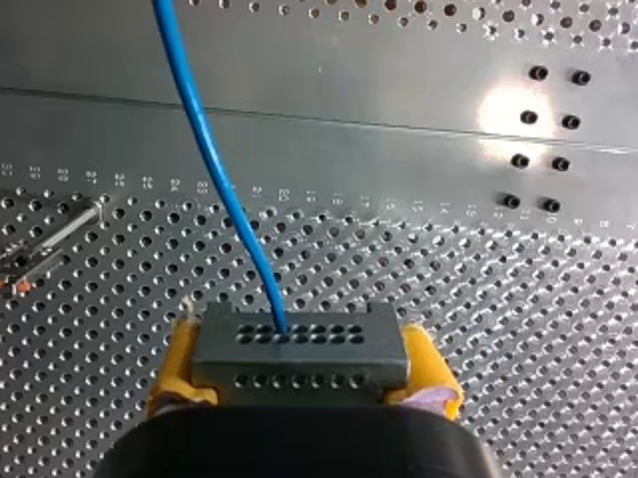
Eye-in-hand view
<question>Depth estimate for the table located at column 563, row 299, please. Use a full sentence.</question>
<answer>The scene depth at the table located at column 563, row 299 is 47.8cm.</answer>
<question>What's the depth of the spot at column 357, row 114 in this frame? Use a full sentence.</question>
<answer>Relative to the camera, the spot at column 357, row 114 sits at a depth of 42.8cm.</answer>
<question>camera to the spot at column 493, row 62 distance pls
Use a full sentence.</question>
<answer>The range from the camera to the spot at column 493, row 62 is 42.3cm.</answer>
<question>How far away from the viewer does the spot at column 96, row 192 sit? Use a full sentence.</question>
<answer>The spot at column 96, row 192 lies at roughly 43.3cm from the camera.</answer>
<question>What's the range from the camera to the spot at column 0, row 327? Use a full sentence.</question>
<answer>Looking through the camera, the spot at column 0, row 327 is about 45.7cm away.</answer>
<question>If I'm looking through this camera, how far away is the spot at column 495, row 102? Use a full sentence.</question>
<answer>The spot at column 495, row 102 sits 43.1cm from the camera.</answer>
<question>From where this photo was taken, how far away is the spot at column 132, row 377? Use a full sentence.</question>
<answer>The camera is separated from the spot at column 132, row 377 by 47.5cm.</answer>
